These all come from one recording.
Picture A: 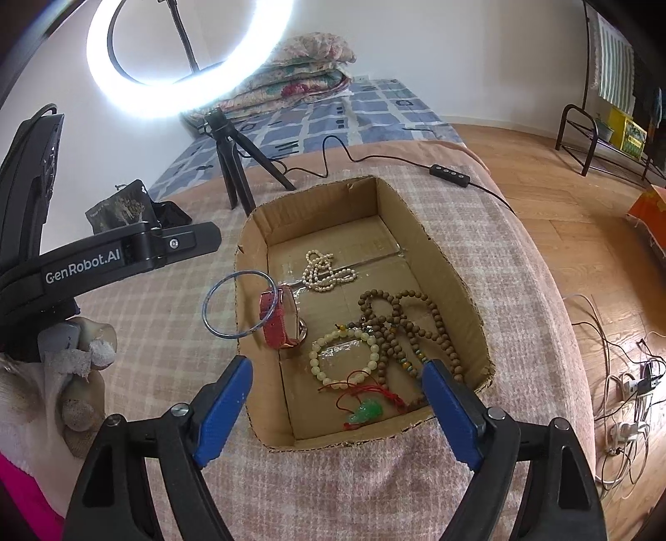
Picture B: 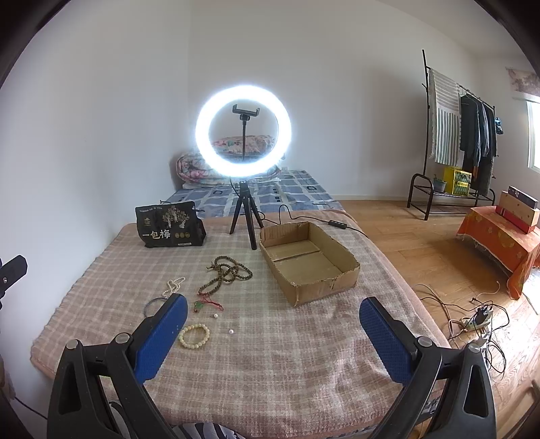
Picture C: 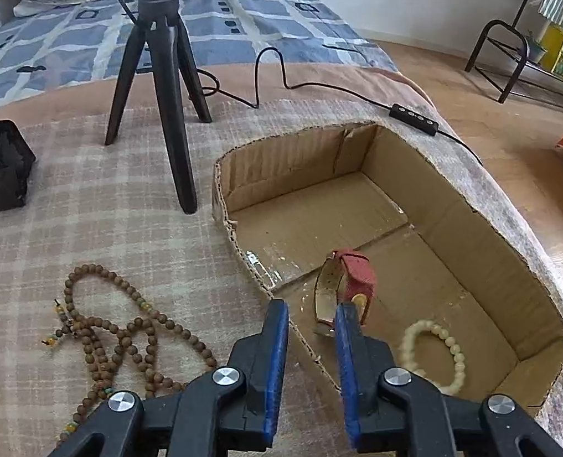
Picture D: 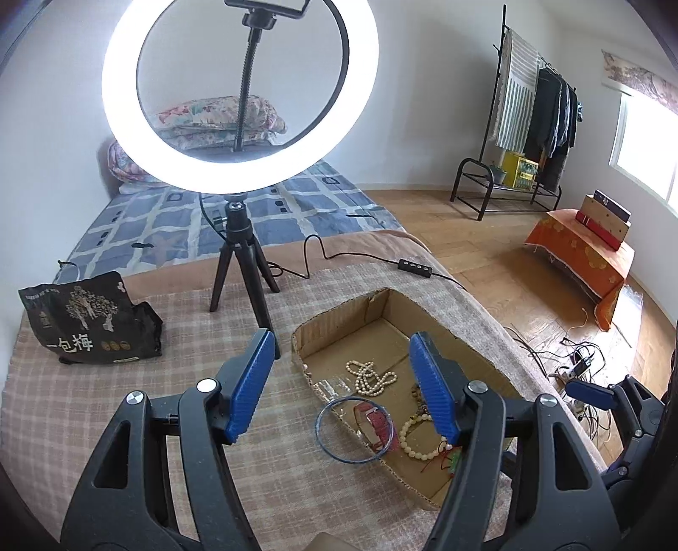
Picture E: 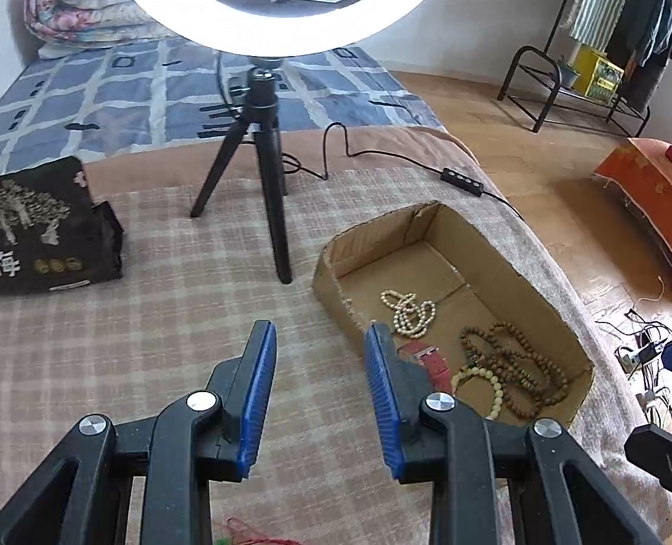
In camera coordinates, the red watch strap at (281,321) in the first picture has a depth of 0.203m.
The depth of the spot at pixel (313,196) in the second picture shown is 1.122m.
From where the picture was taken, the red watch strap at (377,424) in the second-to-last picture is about 0.215m away.
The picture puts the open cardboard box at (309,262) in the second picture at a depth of 0.535m.
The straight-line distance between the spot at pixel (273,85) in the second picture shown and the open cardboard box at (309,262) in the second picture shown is 1.668m.
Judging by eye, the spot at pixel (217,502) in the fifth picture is 0.227m from the camera.
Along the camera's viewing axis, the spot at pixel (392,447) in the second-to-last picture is 0.207m out.
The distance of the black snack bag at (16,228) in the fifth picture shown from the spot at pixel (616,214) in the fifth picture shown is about 1.865m.
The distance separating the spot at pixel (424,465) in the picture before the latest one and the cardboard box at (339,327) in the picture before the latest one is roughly 0.211m.
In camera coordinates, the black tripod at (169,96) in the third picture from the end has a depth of 0.242m.
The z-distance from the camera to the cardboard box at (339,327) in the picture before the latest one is 0.349m.
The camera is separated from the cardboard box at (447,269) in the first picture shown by 0.195m.
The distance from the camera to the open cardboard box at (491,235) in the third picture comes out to 0.233m.
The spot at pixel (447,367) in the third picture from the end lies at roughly 0.214m from the camera.
